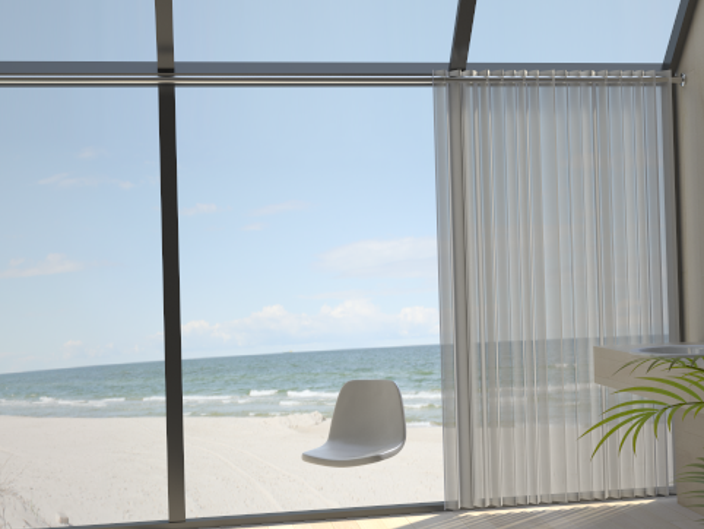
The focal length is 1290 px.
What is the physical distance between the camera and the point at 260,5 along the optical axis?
1636 centimetres

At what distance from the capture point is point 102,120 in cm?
1606

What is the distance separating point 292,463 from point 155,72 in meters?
10.9

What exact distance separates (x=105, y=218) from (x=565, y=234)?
10710mm

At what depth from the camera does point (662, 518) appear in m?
5.82

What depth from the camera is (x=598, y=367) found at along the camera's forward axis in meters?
6.03

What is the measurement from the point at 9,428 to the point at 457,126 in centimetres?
1095

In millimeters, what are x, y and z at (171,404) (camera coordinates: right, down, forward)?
(-822, 639, 6044)

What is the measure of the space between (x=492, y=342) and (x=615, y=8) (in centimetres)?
1093

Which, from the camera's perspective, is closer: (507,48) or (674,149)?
(674,149)

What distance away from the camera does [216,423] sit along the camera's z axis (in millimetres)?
16298

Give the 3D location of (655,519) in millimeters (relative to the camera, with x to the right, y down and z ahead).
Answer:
(1374, 1156, 5798)

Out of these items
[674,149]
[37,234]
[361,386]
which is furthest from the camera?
[37,234]

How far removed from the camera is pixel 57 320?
52.2 ft

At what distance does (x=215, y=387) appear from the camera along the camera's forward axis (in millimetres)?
16295

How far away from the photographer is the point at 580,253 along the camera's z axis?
6.17 m

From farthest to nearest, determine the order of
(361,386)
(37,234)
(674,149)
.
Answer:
(37,234) > (674,149) > (361,386)

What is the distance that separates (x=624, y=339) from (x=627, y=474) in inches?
25.6

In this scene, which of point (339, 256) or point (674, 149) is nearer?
point (674, 149)

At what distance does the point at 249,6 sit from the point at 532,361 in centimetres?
1110

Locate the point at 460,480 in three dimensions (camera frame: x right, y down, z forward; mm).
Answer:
(519, 1022, 6140)

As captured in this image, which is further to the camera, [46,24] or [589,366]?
[46,24]

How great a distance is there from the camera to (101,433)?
632 inches
